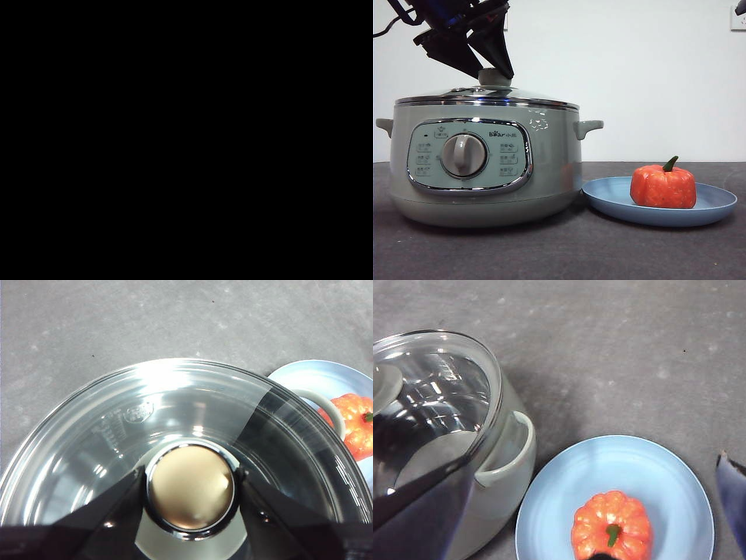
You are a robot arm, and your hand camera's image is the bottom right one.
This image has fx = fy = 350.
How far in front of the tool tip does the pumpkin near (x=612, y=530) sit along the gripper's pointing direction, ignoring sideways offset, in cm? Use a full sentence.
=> The pumpkin near (x=612, y=530) lies ahead of the gripper tips, along the gripper axis, by 12.8 cm.
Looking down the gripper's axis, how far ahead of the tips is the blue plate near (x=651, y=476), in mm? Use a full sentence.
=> The forward distance from the fingertips along the gripper's pointing direction to the blue plate near (x=651, y=476) is 221 mm.
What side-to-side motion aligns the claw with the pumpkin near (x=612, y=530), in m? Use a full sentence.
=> Relative to the jaws, the side-to-side position of the pumpkin near (x=612, y=530) is 0.015 m to the right.
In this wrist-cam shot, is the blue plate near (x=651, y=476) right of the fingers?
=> Yes
